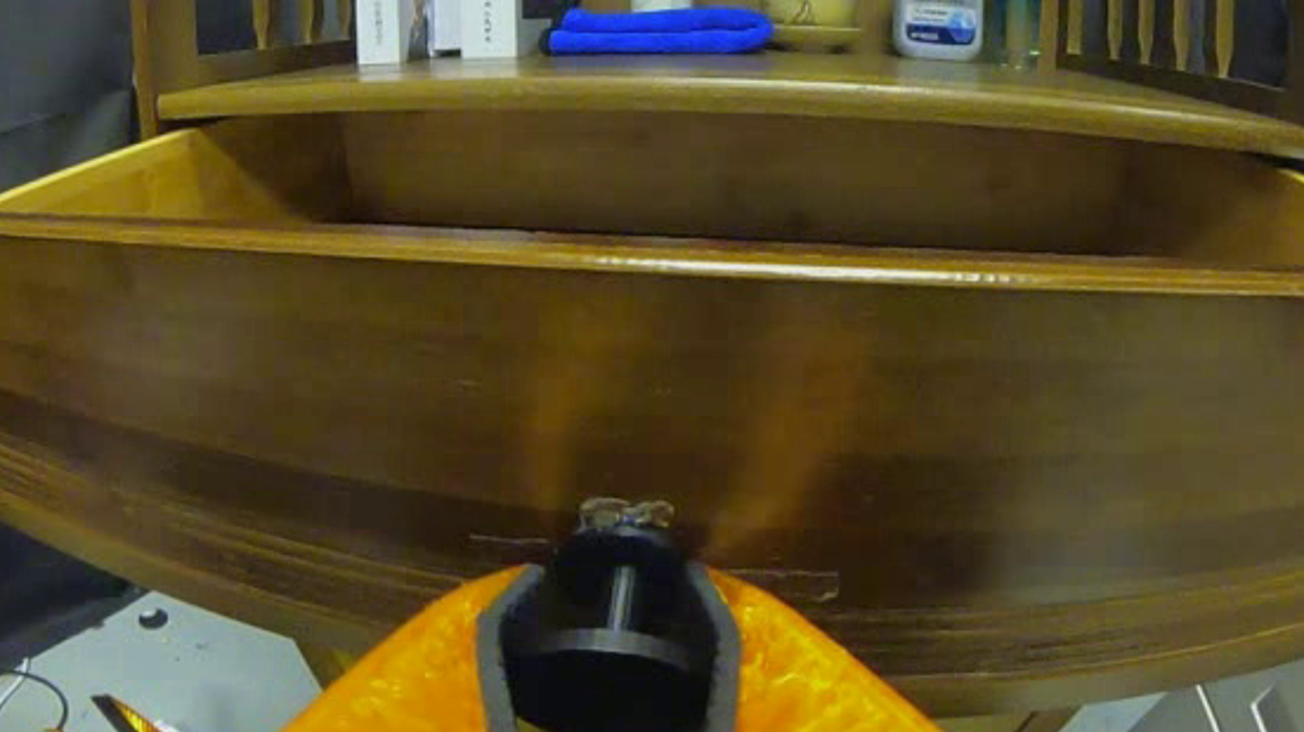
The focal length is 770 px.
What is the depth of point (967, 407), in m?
0.13
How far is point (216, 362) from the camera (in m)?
0.15
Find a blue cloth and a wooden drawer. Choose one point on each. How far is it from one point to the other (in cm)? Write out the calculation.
Blue cloth: pixel (662, 29), depth ≈ 44.5 cm
Wooden drawer: pixel (1059, 395), depth ≈ 12.8 cm
Offset in the image plane ≈ 20.6 cm
Depth offset = 44.5 − 12.8 = 31.7 cm
Straight-line distance = √(offset in the image plane² + depth offset²) = √(20.6² + 31.7²) = 37.8 cm
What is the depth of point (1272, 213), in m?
0.23
